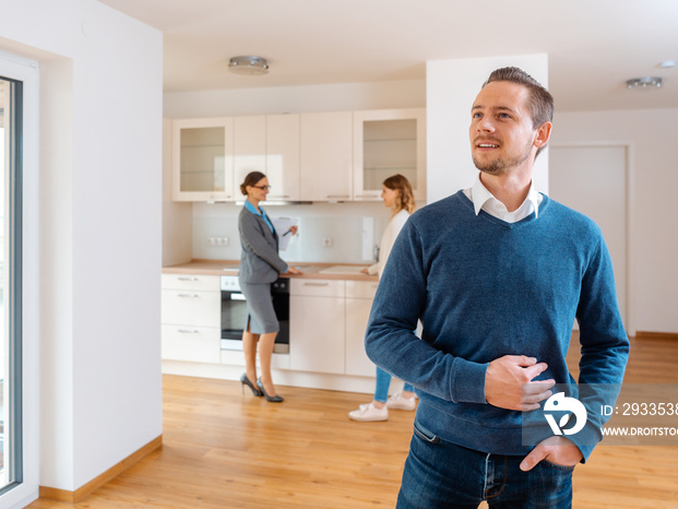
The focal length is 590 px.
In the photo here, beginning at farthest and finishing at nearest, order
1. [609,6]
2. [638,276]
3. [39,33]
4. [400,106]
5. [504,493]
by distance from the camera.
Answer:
[638,276], [400,106], [609,6], [39,33], [504,493]

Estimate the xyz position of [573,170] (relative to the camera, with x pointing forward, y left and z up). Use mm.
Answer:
(6277, -2522, 897)

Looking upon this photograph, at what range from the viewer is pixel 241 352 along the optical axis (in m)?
4.54

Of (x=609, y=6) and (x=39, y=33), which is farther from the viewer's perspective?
(x=609, y=6)

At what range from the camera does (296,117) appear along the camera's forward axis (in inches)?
183

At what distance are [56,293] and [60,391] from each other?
17.8 inches

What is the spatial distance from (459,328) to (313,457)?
2254mm

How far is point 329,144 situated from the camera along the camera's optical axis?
4.58m

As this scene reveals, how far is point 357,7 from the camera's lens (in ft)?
9.81

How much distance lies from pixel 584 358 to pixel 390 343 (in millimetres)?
445

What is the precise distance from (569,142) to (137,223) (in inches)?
186

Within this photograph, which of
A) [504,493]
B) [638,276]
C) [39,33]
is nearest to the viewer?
[504,493]

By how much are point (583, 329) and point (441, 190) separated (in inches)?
110

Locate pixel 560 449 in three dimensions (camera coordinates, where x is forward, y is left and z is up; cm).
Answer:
(114, -43, -38)

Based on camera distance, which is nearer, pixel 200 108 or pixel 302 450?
pixel 302 450

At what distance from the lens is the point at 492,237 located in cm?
118

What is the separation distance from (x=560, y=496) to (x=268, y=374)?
3.14 m

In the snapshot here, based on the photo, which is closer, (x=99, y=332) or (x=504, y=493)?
(x=504, y=493)

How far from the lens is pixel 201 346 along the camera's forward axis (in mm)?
4641

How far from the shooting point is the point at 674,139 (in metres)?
5.92

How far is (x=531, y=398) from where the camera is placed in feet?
3.52

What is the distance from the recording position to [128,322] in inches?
120

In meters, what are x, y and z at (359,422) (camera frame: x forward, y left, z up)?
(3.74, -0.13, -1.07)
